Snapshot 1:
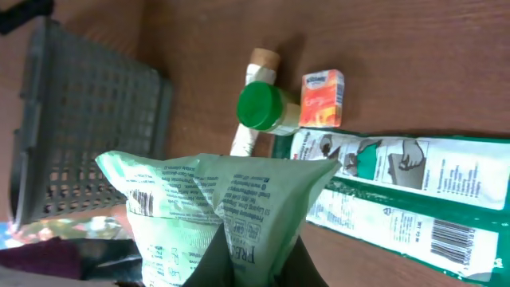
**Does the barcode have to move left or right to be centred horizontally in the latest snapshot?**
Left

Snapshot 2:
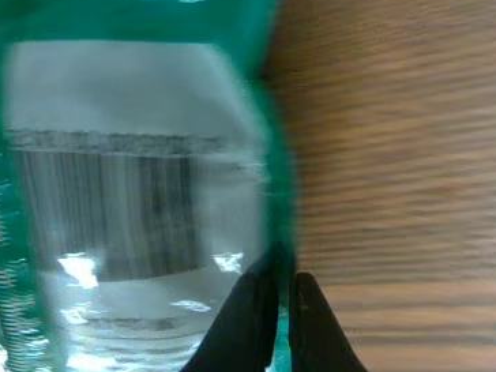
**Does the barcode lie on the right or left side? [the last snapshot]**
Left

